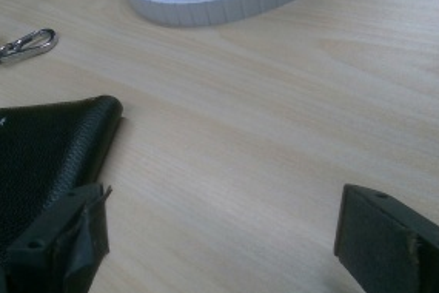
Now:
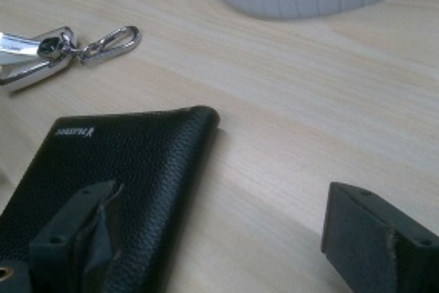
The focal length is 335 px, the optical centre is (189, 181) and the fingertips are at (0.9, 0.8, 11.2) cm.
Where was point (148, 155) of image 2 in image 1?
[56, 140]
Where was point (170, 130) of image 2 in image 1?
[77, 117]
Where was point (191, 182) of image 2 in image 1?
[96, 162]
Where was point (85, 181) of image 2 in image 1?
out of view
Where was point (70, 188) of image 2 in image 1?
out of view
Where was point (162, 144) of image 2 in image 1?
[70, 130]
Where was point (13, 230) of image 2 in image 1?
out of view
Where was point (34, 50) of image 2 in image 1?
out of view
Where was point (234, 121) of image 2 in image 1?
[136, 110]
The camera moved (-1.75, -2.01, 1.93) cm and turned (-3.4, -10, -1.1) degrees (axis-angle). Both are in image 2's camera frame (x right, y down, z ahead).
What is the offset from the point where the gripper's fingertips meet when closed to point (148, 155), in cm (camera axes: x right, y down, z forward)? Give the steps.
In image 1: (56, 140)
Lens distortion: small
With the camera's turn undone = (56, 140) rotated by (3.4, 10, 1.1) degrees = (120, 120)
Disparity in y = 120 - 155 = -35 px
Pixels from centre = 120 - 181 = -61 px
Depth = (focal length * move down - pixels from centre * move ahead) / disparity = (335 * (-2.01) - (-61) * 1.93) / (-35) = (-673.35 - (-117.73)) / (-35) = -555.62 / (-35) = 15.9 cm
Right of the camera = (x - centre x) * depth / focal length = (148 - 189) * 15.9 / 335 = -1.9 cm
Down from the camera = (y - centre y) * depth / focal length = (155 - 181) * 15.9 / 335 = -1.2 cm
Offset = (right, down, depth) - fingertips = (-1.9, -1.2, 15.9) - (0.9, 0.8, 11.2) = (-2.8, -2.0, 4.7) cm
Between the fingers? no
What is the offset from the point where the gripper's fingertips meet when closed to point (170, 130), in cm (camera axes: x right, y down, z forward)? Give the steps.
In image 1: (77, 117)
Lens distortion: small
With the camera's turn undone = (77, 117) rotated by (3.4, 10, 1.1) degrees = (139, 98)
Disparity in y = 98 - 130 = -32 px
Pixels from centre = 98 - 181 = -83 px
Depth = (focal length * move down - pixels from centre * move ahead) / disparity = (335 * (-2.01) - (-83) * 1.93) / (-32) = (-673.35 - (-160.19)) / (-32) = -513.16 / (-32) = 16.0 cm
Right of the camera = (x - centre x) * depth / focal length = (170 - 189) * 16.0 / 335 = -0.9 cm
Down from the camera = (y - centre y) * depth / focal length = (130 - 181) * 16.0 / 335 = -2.4 cm
Offset = (right, down, depth) - fingertips = (-0.9, -2.4, 16.0) - (0.9, 0.8, 11.2) = (-1.8, -3.2, 4.8) cm
Between the fingers? no
